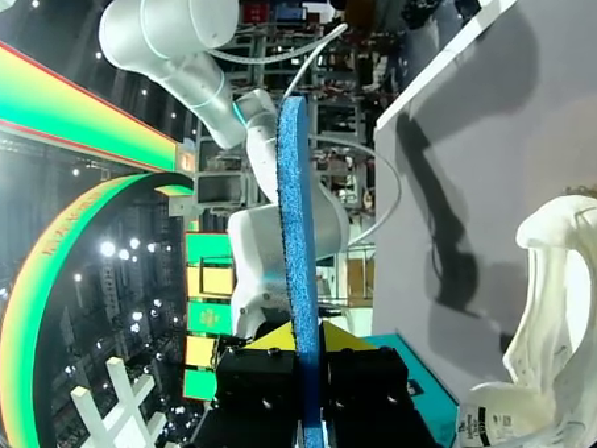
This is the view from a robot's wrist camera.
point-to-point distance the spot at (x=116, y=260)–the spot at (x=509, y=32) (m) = 6.358
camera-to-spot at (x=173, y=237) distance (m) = 6.737
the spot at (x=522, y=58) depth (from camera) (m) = 0.214
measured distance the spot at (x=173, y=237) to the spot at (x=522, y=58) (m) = 7.438
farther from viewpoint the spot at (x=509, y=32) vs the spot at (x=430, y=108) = spot at (x=430, y=108)
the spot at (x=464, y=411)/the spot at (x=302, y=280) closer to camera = spot at (x=302, y=280)
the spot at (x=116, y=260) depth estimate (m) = 4.951
